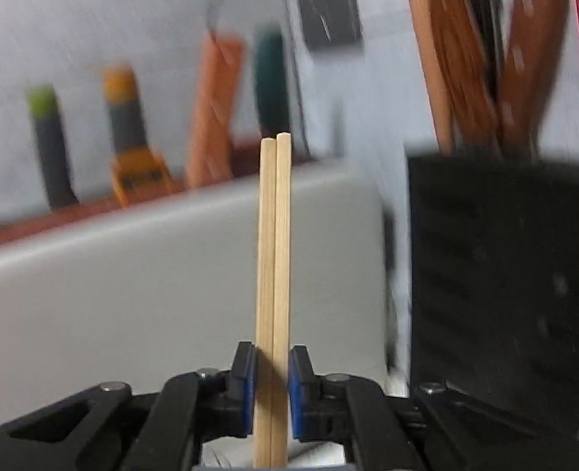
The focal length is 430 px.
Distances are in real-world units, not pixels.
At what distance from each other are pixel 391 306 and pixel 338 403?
34.1 cm

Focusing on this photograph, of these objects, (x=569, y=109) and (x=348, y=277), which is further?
(x=348, y=277)

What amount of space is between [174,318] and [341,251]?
14.8cm

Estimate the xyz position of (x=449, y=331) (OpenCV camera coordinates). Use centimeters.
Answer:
(11.5, 6.8, 29.5)

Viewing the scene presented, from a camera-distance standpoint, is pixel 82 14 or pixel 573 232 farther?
pixel 82 14

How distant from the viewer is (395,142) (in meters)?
0.369

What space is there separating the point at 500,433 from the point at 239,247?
0.260 m

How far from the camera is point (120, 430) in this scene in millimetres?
75

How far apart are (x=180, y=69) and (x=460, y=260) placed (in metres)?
0.317

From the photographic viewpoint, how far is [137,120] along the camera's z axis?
12.28 inches

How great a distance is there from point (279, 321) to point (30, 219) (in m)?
0.253

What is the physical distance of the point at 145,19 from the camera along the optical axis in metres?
0.380

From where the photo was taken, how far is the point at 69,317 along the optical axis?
0.265 metres

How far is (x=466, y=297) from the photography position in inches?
10.80

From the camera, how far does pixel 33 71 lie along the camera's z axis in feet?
1.113

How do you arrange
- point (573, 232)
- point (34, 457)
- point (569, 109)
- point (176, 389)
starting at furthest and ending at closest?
point (569, 109) → point (573, 232) → point (176, 389) → point (34, 457)

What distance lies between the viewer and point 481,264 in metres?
0.256

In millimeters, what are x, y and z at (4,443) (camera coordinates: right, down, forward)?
(-49, 35, 58)

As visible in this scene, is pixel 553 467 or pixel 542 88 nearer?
pixel 553 467

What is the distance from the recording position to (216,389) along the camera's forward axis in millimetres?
93

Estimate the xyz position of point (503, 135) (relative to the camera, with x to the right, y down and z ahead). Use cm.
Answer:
(13.3, -6.3, 24.6)

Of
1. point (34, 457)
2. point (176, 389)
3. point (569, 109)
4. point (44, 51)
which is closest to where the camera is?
point (34, 457)

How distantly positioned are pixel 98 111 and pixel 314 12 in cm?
23.2
